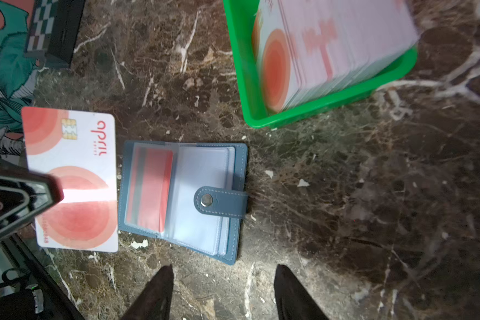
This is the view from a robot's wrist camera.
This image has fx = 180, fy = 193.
Q1. Tell the distance of the fingers tips to the red card @ (x=151, y=187). I need it in inches. Leave out the unit.
A1. 5.6

